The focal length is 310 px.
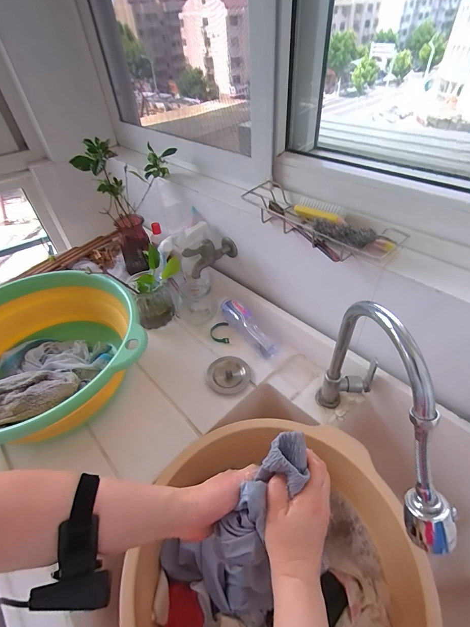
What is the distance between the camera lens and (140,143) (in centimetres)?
92.5

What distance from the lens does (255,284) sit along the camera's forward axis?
796 mm

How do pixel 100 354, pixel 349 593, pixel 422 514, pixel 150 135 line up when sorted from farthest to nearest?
pixel 150 135
pixel 100 354
pixel 349 593
pixel 422 514

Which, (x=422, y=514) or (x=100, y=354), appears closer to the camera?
(x=422, y=514)

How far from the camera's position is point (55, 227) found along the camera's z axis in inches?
46.40

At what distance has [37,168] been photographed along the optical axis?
36.65 inches

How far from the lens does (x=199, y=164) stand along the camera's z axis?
75.2cm

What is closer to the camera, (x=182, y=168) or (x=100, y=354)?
(x=100, y=354)

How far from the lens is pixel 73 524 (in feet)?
1.014

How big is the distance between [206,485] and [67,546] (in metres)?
0.148

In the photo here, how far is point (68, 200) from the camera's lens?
105.4 centimetres

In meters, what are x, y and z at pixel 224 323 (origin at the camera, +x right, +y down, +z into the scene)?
(-0.023, 0.022, 0.714)

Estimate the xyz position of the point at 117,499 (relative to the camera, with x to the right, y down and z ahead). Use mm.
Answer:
(-127, 202, 336)

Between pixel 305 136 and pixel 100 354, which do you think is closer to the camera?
pixel 305 136

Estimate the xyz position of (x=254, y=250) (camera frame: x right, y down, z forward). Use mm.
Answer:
(47, -152, 738)

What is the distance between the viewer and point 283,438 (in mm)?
355

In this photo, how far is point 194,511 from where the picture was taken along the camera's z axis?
13.61 inches

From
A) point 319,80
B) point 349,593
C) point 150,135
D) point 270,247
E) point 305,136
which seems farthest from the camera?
point 150,135

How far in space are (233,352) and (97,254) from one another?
1.761 feet

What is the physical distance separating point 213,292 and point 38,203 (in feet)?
2.607

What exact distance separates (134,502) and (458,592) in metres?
0.526

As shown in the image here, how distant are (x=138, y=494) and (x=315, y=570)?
0.654ft

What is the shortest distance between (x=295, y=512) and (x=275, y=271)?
1.713 feet
